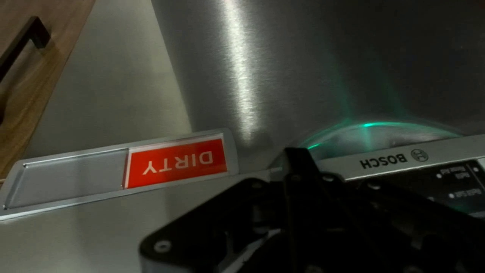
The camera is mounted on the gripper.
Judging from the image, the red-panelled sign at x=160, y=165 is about 0.08 m long.
